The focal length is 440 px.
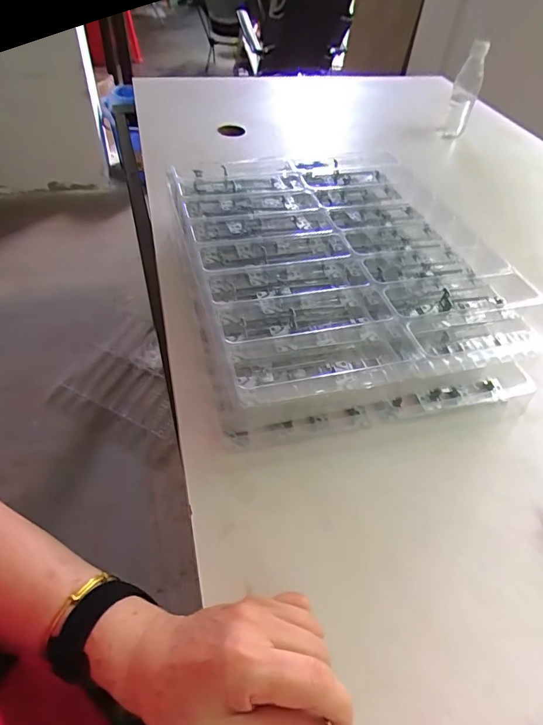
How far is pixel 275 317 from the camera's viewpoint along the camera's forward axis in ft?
1.466

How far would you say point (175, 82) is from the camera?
3.092 ft

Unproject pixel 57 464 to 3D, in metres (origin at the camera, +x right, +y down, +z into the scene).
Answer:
(-0.589, 0.281, 1.199)

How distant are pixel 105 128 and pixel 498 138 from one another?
2060 millimetres

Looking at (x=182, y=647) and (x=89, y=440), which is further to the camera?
(x=89, y=440)

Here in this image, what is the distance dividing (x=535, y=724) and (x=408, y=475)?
184 millimetres

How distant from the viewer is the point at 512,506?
1.305 feet

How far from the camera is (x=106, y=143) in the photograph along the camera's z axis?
234.2cm

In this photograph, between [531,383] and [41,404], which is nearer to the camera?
[531,383]

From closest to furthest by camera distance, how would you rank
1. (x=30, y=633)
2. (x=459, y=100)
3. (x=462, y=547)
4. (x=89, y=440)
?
(x=30, y=633) < (x=462, y=547) < (x=459, y=100) < (x=89, y=440)

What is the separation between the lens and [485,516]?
1.267 ft

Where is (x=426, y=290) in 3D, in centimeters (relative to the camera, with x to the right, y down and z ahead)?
(16.7, -7.7, 46.7)

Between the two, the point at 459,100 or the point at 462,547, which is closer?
the point at 462,547

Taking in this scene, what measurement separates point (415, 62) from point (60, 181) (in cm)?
193.9

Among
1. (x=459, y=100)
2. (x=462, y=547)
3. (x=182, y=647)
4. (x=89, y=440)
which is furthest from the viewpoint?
(x=89, y=440)

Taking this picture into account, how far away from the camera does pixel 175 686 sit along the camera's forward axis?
0.837ft

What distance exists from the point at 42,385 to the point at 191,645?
4.216 ft

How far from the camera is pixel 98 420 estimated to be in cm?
125.5

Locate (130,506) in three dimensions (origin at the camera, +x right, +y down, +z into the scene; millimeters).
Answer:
(-378, 385, 1166)

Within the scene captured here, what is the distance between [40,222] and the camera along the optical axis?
200.6 cm

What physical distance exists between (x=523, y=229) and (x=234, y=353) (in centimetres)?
83.5

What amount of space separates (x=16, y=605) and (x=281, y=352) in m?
0.281

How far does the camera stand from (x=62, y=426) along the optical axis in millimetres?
1247
